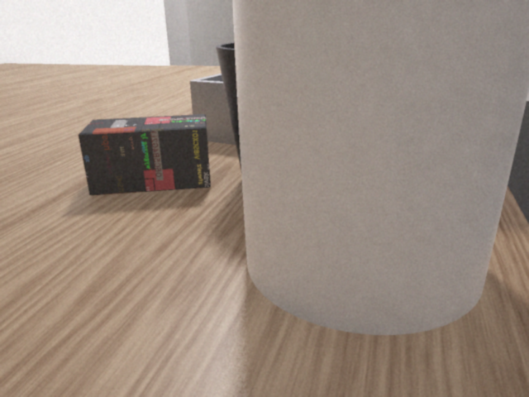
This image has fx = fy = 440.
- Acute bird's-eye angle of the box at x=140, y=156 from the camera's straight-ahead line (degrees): 83
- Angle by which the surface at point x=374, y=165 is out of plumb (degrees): 1
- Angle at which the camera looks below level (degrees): 23
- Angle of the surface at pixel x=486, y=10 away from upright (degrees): 0
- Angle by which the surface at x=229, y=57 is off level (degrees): 81
